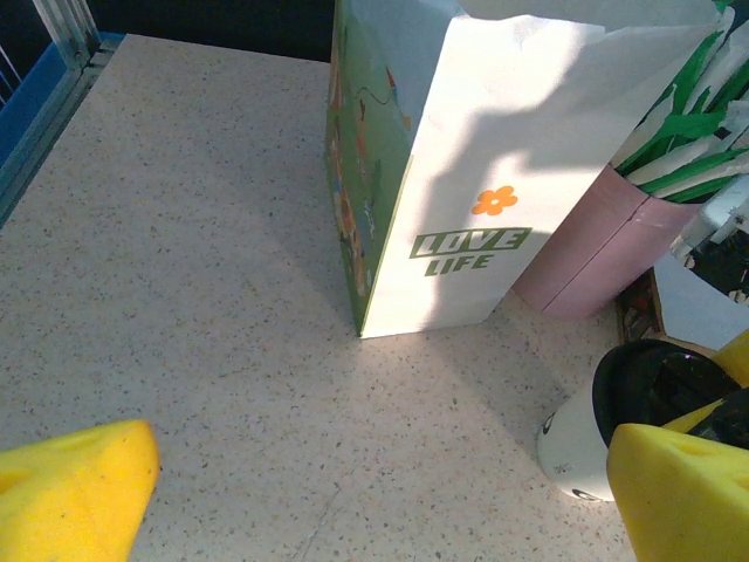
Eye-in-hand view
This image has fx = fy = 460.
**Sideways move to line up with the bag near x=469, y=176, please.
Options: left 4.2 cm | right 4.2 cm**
right 4.2 cm

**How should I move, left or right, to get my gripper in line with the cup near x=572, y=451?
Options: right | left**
right

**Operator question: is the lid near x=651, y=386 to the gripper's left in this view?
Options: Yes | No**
No

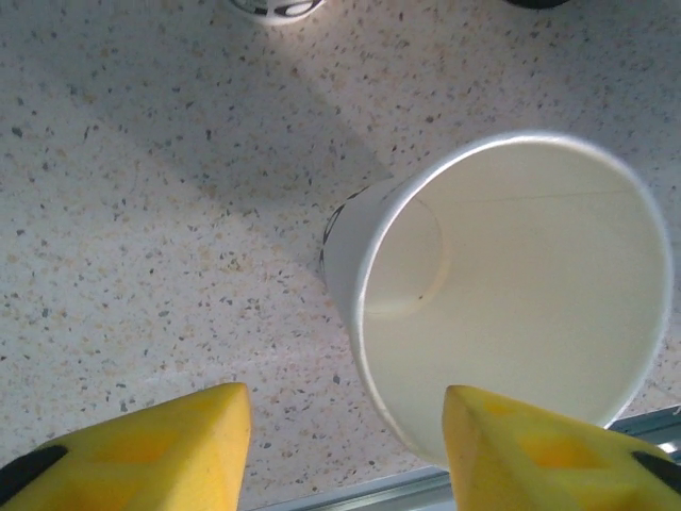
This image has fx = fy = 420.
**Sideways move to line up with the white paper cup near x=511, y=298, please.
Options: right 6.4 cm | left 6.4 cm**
right 6.4 cm

